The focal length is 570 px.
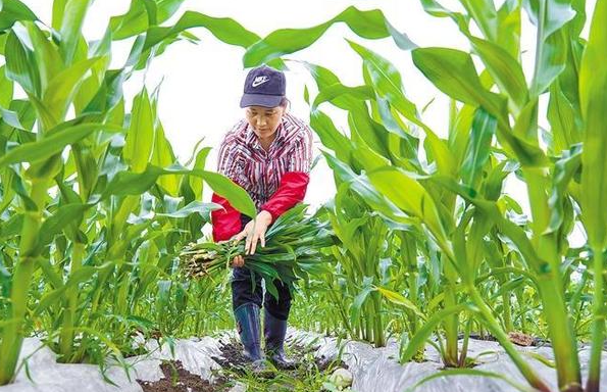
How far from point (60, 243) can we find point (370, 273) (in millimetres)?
1057

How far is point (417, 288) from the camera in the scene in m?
1.72

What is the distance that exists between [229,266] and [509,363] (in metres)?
1.16

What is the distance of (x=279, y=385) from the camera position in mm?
1998

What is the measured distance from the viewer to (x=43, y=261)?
1173mm

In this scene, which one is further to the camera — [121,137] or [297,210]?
[297,210]

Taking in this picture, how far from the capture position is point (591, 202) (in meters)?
0.94

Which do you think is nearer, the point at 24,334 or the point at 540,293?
the point at 540,293

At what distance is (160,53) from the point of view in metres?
1.54

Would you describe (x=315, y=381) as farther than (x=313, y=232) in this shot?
No

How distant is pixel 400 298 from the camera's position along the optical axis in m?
1.39

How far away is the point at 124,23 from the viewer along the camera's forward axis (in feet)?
4.44

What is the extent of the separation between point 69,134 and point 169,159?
38.6 inches

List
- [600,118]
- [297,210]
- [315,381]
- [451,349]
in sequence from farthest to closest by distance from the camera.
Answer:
1. [297,210]
2. [315,381]
3. [451,349]
4. [600,118]

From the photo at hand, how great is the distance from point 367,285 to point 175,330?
970 mm

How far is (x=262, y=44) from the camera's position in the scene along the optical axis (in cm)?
122

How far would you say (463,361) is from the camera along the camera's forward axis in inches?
57.1

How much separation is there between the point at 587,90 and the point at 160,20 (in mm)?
951

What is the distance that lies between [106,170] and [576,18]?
1.13 meters

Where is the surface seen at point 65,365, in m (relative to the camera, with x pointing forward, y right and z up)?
(1.33, -0.55, -0.39)

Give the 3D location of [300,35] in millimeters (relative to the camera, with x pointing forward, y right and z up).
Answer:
(1211, -6, 342)

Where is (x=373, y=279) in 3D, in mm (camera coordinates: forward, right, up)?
(2019, 250, -295)

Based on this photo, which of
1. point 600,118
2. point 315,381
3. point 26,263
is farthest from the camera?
point 315,381
